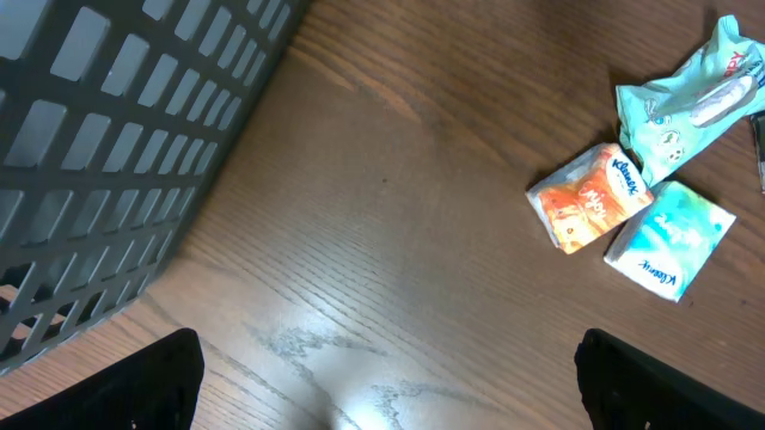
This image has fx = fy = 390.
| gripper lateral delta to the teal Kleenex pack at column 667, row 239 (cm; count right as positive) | +20.0 |
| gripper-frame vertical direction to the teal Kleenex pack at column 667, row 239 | down |
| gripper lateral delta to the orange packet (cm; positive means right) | +14.5 |
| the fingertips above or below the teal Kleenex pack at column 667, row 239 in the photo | below |
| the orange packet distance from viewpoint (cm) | 27.1 |
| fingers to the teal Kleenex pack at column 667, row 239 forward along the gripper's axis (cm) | 16.7 |
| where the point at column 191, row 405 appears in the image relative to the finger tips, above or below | below |
